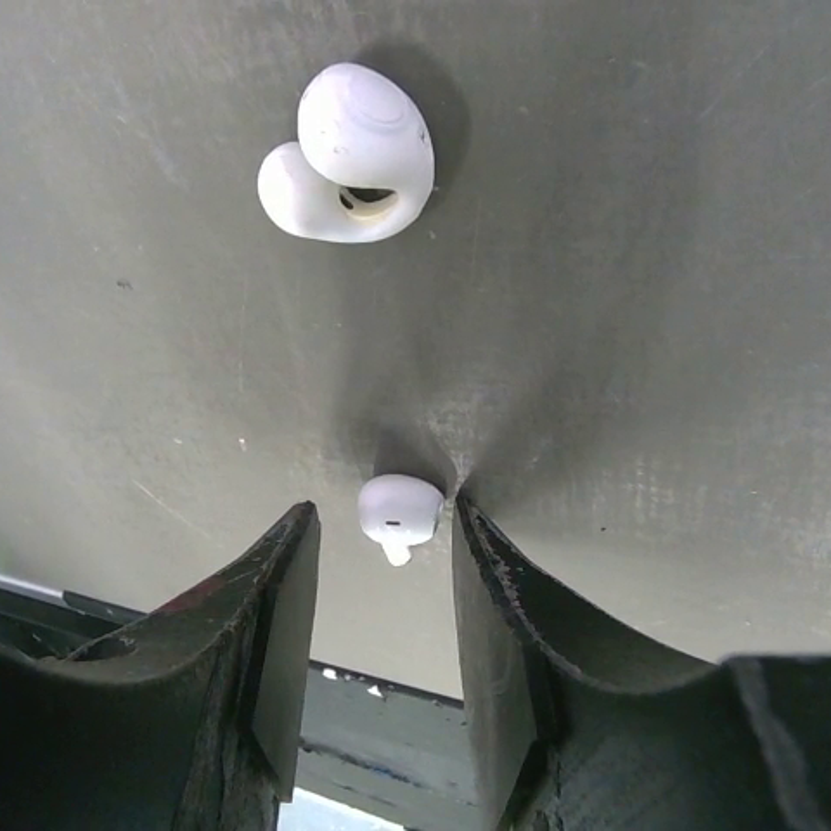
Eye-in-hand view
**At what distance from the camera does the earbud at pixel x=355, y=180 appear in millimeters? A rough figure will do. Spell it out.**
Ninety-two millimetres

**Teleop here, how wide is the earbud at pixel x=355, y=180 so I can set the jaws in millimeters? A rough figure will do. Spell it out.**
Twenty millimetres

